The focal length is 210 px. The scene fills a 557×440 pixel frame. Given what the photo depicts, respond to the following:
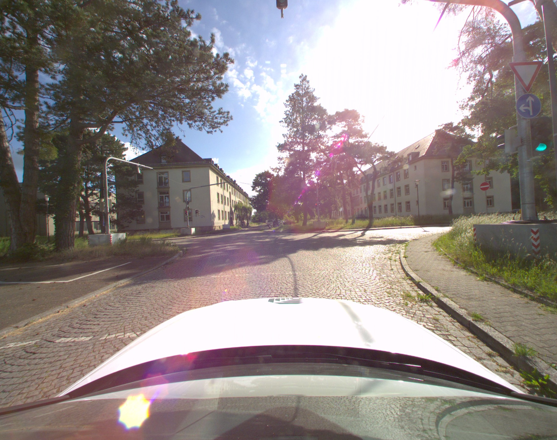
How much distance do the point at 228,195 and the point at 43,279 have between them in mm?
47578

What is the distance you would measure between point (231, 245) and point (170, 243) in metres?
3.56

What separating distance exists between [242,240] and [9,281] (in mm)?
11917

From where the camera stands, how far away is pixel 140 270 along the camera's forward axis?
23.9 ft

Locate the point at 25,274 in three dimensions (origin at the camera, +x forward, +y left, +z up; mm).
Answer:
(7044, 8695, -1844)

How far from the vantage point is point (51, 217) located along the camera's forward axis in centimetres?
1047

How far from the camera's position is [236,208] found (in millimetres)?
55835

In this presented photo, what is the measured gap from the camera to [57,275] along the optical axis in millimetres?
6691

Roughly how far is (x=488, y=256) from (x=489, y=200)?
49.0 meters

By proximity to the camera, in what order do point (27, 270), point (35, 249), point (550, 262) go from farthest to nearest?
point (35, 249), point (27, 270), point (550, 262)

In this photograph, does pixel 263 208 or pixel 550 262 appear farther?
pixel 263 208

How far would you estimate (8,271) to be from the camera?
7354mm

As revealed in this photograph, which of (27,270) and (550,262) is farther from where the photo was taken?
(27,270)

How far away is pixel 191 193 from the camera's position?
37.4m

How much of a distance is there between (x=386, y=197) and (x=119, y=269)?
56.4 meters

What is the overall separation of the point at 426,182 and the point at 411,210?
6592 millimetres

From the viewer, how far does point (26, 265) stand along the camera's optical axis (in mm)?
8593

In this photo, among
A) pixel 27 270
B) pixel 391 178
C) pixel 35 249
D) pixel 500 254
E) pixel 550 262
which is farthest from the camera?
pixel 391 178

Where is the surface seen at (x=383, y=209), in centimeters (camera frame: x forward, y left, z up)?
(5465, -2658, 231)

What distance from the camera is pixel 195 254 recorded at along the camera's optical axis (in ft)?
35.0

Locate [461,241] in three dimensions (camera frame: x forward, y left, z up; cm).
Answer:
(626, -538, -66)

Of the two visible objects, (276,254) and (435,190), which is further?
(435,190)

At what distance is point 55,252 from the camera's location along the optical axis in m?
10.3
